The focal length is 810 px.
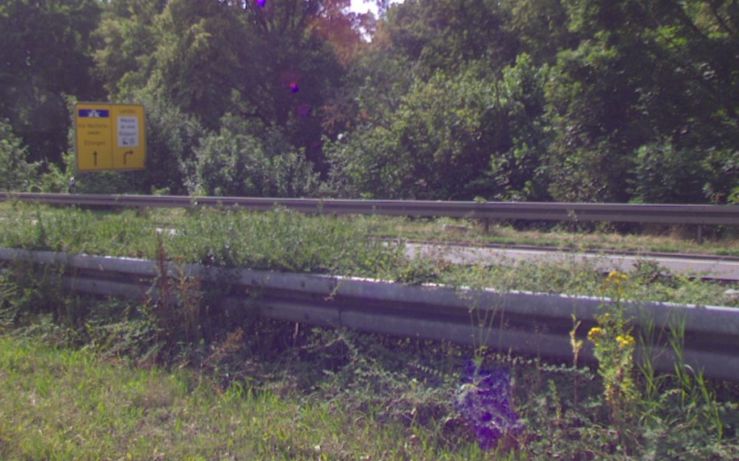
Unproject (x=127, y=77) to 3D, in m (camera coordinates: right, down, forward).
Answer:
(-15.20, -9.36, 49.31)

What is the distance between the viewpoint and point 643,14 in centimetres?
1567

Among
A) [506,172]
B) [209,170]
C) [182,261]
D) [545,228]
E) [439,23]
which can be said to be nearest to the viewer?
[182,261]

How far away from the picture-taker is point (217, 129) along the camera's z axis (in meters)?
32.9

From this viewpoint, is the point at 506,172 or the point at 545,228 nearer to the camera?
the point at 545,228

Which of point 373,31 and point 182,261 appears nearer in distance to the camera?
point 182,261

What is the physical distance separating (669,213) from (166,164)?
19.3 meters

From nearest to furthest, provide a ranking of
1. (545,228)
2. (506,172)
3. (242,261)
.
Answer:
(242,261) < (545,228) < (506,172)

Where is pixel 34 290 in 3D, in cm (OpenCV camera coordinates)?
(-274, 48, 649)

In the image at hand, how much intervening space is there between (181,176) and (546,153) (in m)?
13.4

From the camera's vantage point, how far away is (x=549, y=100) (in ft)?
60.8

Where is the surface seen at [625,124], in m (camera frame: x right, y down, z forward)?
(5.49, -2.24, 17.60)

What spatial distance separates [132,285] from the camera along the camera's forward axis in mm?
5766

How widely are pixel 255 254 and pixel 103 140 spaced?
2351 centimetres

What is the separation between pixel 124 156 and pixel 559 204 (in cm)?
1596

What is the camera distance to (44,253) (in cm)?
644

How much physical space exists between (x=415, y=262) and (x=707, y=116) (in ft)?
47.1

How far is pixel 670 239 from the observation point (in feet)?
48.3

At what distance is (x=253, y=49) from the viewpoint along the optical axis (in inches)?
1408

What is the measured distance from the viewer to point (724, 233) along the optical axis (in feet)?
52.5

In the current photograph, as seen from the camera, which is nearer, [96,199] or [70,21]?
[96,199]

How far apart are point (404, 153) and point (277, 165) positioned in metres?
4.00

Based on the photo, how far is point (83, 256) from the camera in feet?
20.1
